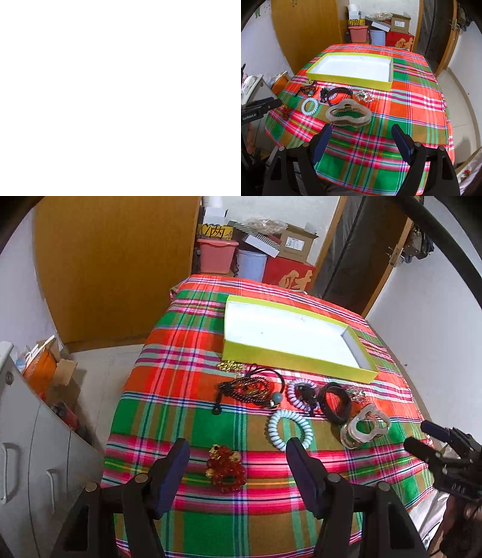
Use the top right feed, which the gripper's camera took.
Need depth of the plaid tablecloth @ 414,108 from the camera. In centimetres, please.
20.7 centimetres

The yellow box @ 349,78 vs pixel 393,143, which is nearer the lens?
Pixel 393,143

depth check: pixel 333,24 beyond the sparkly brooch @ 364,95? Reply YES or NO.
YES

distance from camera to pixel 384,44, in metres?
0.975 metres

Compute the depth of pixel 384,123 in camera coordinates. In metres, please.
0.191 metres

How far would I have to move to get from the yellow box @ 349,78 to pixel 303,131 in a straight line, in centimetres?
18.2 centimetres

